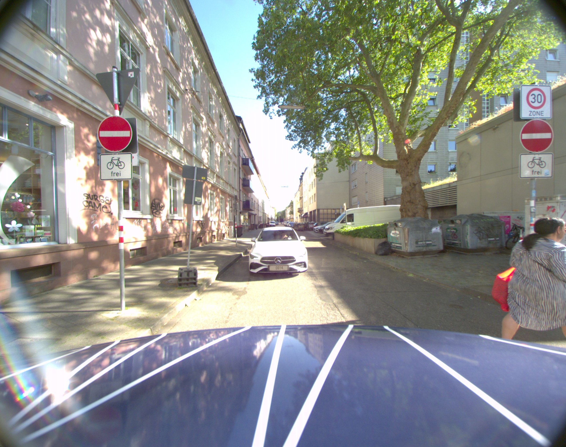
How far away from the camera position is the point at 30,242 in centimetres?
412

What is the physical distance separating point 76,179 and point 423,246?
10936 millimetres

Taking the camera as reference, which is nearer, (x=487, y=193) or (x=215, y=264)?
(x=215, y=264)

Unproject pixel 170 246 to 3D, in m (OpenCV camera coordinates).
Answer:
(-4.83, 0.89, 8.46)

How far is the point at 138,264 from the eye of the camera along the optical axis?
6.50 metres

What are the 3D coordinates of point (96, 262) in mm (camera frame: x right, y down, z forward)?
(-4785, 938, 5075)

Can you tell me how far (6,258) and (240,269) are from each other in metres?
5.32

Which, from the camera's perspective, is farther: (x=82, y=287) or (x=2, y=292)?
(x=82, y=287)

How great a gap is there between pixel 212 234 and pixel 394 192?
850 inches

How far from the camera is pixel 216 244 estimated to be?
13.8m

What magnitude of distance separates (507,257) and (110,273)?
7.96 meters

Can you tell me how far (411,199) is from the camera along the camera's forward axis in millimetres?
12286

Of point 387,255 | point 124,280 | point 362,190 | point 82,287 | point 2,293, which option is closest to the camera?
point 2,293

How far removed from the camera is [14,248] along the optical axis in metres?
3.87

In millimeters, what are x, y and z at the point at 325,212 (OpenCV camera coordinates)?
(7481, -2445, 36424)

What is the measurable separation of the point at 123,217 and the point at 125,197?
663mm

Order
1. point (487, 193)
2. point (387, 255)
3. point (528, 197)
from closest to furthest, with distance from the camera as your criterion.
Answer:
point (387, 255) → point (528, 197) → point (487, 193)

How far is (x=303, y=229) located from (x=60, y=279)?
30178 millimetres

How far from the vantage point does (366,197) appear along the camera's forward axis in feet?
95.5

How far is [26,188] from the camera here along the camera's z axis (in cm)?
467

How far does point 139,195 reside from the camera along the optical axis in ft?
22.8

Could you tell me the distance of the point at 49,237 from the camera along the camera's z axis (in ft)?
14.2

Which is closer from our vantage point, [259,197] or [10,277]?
[10,277]
